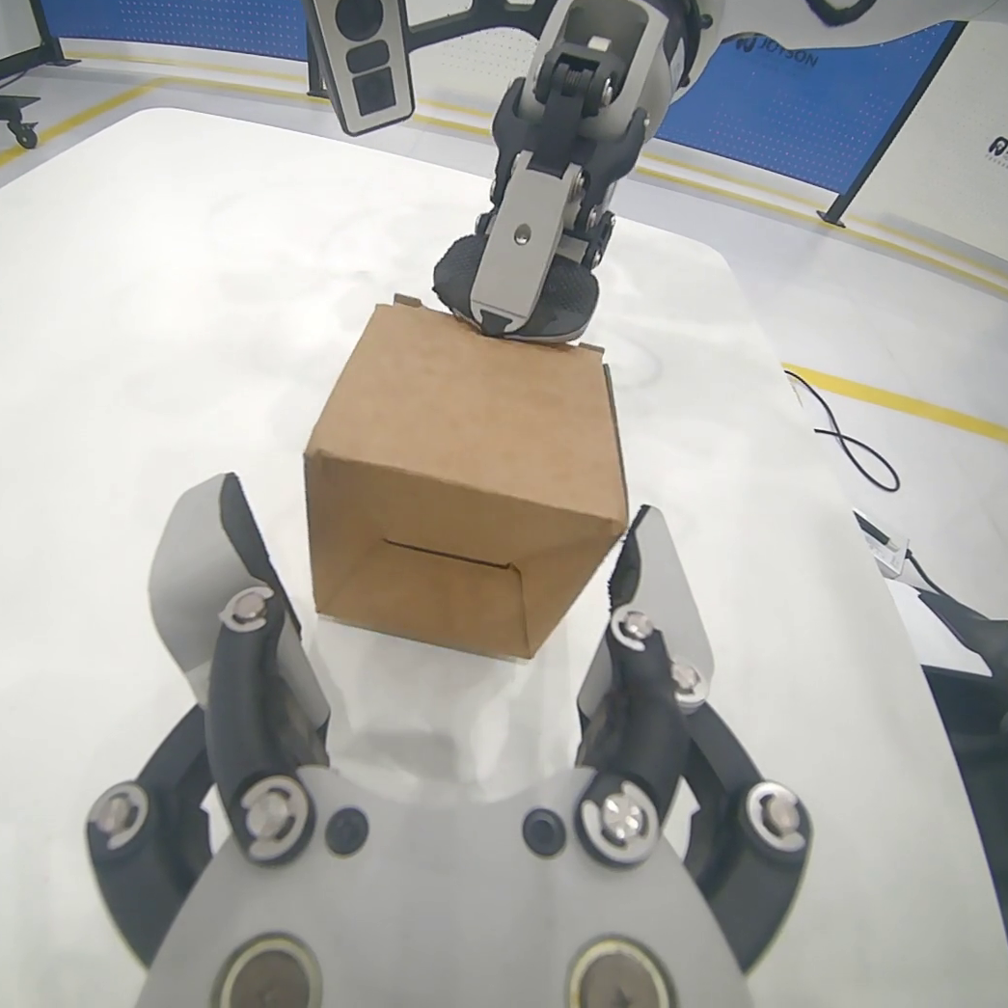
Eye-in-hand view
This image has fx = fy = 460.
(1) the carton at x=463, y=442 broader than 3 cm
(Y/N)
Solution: Y
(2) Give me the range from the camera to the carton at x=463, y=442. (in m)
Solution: approximately 0.116 m
